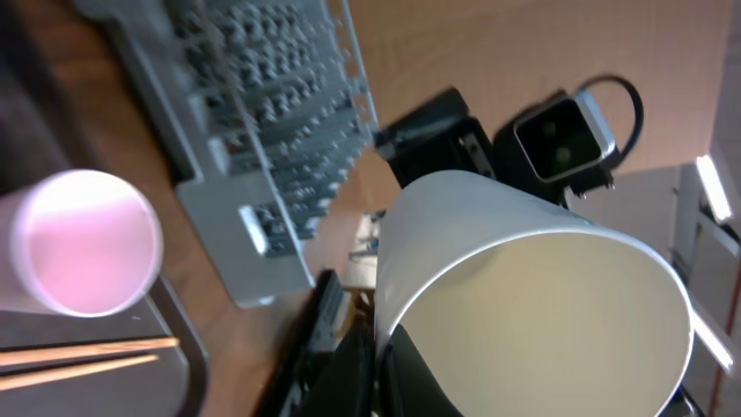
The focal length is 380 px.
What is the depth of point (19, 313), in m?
0.231
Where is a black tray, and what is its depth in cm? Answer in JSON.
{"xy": [158, 388], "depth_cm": 31.9}
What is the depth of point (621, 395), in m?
0.108
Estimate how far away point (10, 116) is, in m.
0.242
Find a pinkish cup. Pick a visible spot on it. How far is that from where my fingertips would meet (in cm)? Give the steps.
Where the fingertips would meet: pixel (370, 342), depth ≈ 9.5 cm
Pinkish cup: pixel (81, 233), depth ≈ 22.3 cm
Forward = object depth − fingertip depth = 22.3 − 9.5 = 12.8 cm
Right of the fingertips ≈ -17.5 cm
Down from the fingertips ≈ -1.9 cm
Straight-line distance = √(forward² + right² + down²) = √(12.8² + (-17.5)² + (-1.9)²) = 21.8 cm
